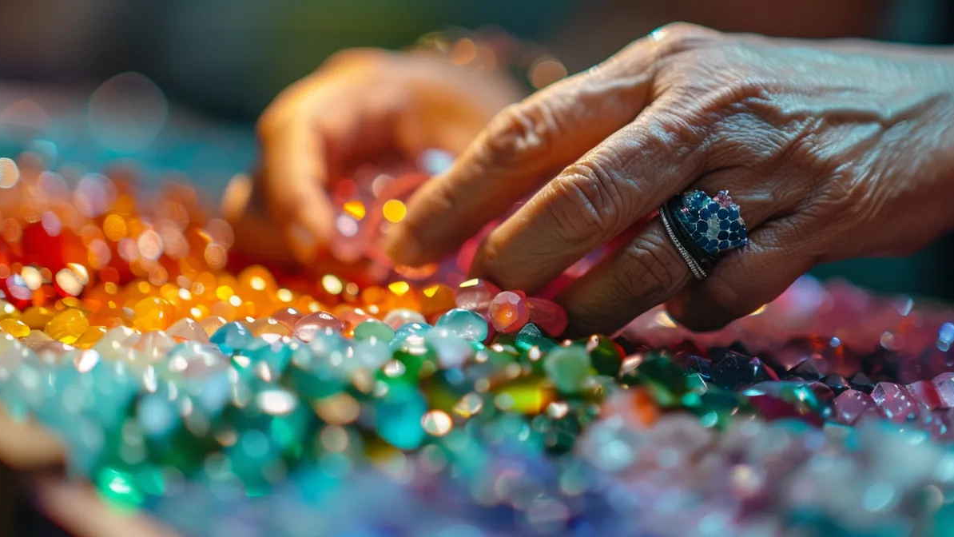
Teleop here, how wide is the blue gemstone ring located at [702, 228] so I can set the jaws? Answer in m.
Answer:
About 0.021 m
